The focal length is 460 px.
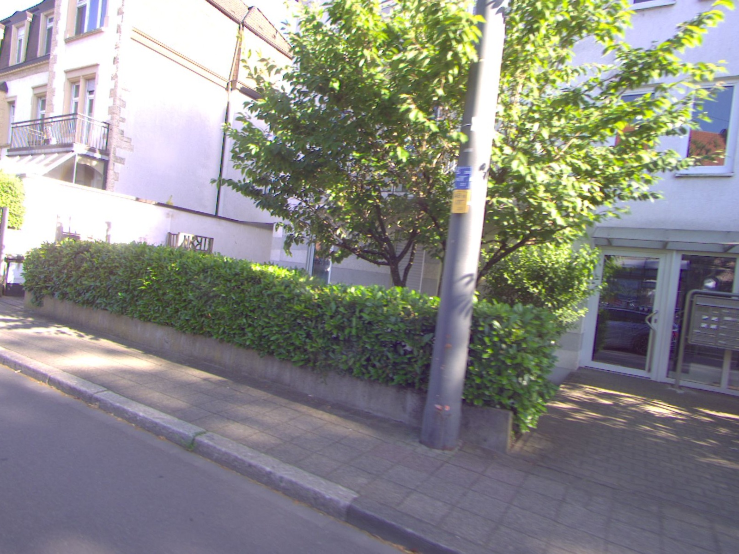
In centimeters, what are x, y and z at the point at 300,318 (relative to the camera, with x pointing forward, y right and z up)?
(513, -78, -46)

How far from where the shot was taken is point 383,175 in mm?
5161

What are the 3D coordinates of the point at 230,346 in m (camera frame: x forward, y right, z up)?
(5.73, -1.77, -0.85)

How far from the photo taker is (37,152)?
52.4 feet

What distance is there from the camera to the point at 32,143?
19507mm

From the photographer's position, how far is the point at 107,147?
15.8 meters

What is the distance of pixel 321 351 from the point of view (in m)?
4.97

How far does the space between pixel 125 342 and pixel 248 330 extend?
2556 millimetres

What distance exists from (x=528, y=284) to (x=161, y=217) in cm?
1137

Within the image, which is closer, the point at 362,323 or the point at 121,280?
the point at 362,323

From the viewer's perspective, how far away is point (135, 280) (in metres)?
6.65

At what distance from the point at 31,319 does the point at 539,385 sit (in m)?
8.16

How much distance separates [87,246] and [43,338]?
171cm

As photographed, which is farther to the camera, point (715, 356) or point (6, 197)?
point (6, 197)

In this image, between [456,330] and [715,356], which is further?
[715,356]

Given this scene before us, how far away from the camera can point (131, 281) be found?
21.7 feet

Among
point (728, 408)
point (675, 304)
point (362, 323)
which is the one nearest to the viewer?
point (362, 323)

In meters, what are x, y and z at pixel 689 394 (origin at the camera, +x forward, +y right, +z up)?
(6.77, 4.73, -1.68)

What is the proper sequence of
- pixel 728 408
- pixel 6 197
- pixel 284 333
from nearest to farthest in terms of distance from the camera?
1. pixel 284 333
2. pixel 728 408
3. pixel 6 197

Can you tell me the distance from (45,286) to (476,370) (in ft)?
26.1

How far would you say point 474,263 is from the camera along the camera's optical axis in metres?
4.04

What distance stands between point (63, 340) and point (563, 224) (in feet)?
22.5

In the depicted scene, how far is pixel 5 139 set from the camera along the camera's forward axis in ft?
69.8
